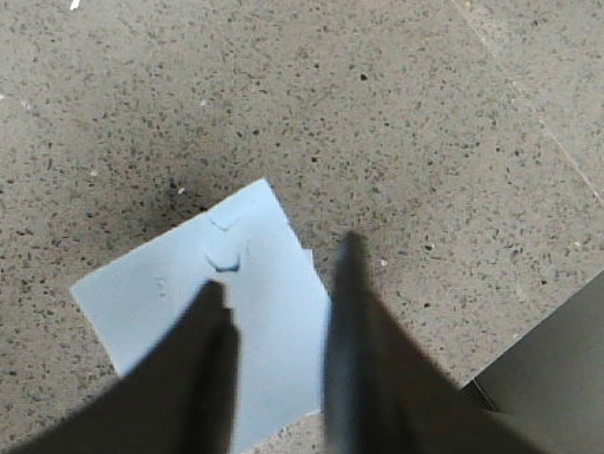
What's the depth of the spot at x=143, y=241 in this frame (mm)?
~296 mm
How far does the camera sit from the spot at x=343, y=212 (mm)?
~312 mm
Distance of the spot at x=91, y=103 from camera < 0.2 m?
No
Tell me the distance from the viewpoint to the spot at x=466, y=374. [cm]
~31.4 cm
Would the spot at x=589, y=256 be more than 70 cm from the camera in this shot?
No
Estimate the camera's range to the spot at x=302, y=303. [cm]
~18.5 cm
